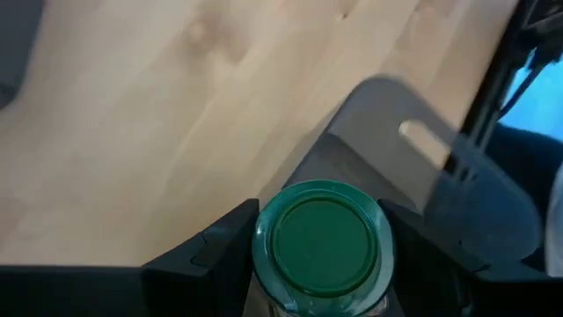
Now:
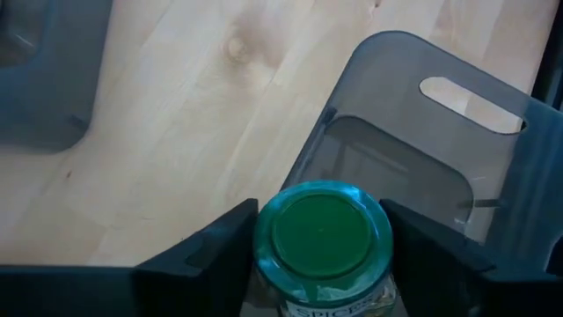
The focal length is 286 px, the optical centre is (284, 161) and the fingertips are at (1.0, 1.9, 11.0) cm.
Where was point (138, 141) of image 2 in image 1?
[76, 117]
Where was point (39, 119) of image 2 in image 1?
out of view
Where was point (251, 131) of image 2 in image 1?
[203, 122]
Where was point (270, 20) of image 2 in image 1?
[239, 11]
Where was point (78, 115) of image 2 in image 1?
[5, 80]
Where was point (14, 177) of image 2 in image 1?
out of view
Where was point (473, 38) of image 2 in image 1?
[425, 64]
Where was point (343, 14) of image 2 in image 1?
[311, 19]
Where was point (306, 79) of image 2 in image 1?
[267, 78]
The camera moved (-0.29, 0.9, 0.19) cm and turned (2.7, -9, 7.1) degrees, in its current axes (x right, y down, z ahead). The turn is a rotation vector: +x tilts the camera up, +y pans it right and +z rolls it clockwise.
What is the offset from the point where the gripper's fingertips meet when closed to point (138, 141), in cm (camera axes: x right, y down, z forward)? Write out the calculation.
In image 1: (76, 117)
Lens distortion: small
Without the rotation = (76, 117) rotated by (-2.7, 9, -7.1) degrees = (136, 155)
Shift in y = 155 - 141 = 14 px
Pixels from centre = 155 - 161 = -6 px
Depth = (focal length * move down - pixels from centre * move ahead) / shift = (286 * 0.9 - (-6) * 0.19) / 14 = (257.4 - (-1.14)) / 14 = 258.54 / 14 = 18.5 cm
Right of the camera = (x - centre x) * depth / focal length = (138 - 284) * 18.5 / 286 = -9.4 cm
Down from the camera = (y - centre y) * depth / focal length = (141 - 161) * 18.5 / 286 = -1.3 cm
From the fingertips = (right, down, depth) - fingertips = (-9.4, -1.3, 18.5) - (1.0, 1.9, 11.0) = (-10.4, -3.2, 7.5) cm
Between the fingers? no
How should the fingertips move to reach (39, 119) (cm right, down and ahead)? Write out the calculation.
In image 1: out of view, so can't triangulate
Depth by eye ≈ 18.6 cm
Right of the camera ≈ -16.2 cm
Down from the camera ≈ -2.8 cm
From the fingertips = (right, down, depth) - fingertips = (-16.2, -2.8, 18.6) - (1.0, 1.9, 11.0) = (-17.2, -4.7, 7.6) cm
Between the fingers? no
